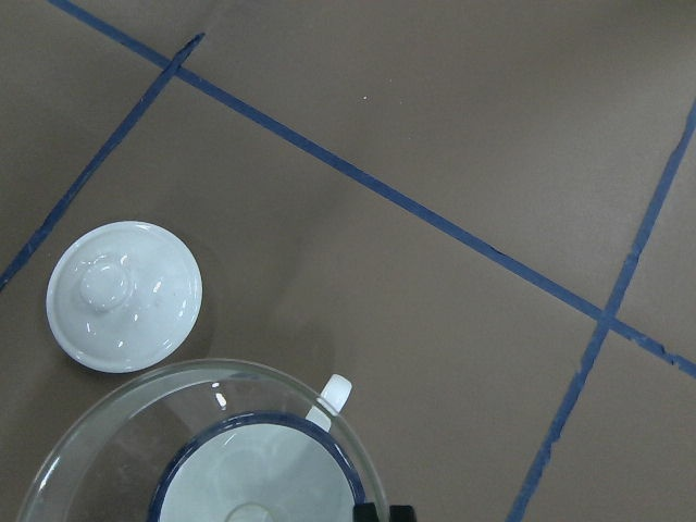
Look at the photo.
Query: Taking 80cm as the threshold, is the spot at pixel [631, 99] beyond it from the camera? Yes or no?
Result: no
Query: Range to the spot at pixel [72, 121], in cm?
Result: ~40.4cm
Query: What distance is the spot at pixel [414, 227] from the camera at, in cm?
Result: ~39.6cm
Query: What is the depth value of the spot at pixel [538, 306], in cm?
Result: ~38.5cm
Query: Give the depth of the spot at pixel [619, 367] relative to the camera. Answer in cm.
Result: ~37.7cm
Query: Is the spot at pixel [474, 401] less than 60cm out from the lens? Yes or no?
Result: yes
